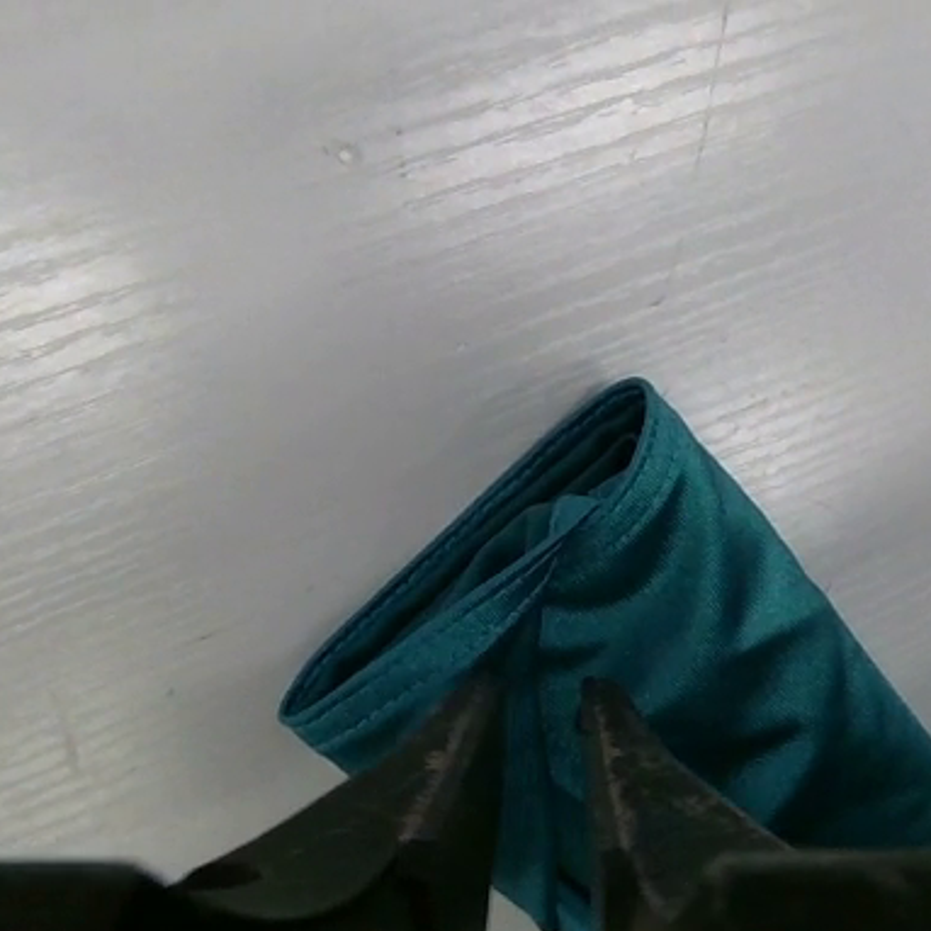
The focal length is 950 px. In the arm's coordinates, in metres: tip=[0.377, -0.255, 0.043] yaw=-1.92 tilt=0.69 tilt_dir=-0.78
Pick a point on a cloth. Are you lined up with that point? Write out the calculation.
Cloth: pixel (616, 560)
Going straight down, the gripper lands at: (518, 663)
Error right in the image ≈ 0.017 m
Error up in the image ≈ 0.017 m
Image right, in the arm's axes = (cos(yaw), sin(yaw)) = (cos(-1.92), sin(-1.92)) = (-0.342, -0.940)
Image up, in the arm's axes = (-sin(yaw), cos(yaw)) = (0.940, -0.342)
Move = error right × image right + error up × image up = 0.017 × (-0.342, -0.940) + 0.017 × (0.940, -0.342) = (0.010, -0.022) m
New position = tip + move = (0.377, -0.255) + (0.010, -0.022) = (0.387, -0.277) m
Length of the move = √(0.010² + (-0.022)²) = 0.024 m
Lined up (within 0.02 m)? 0.024 ≥ 0.02, so no
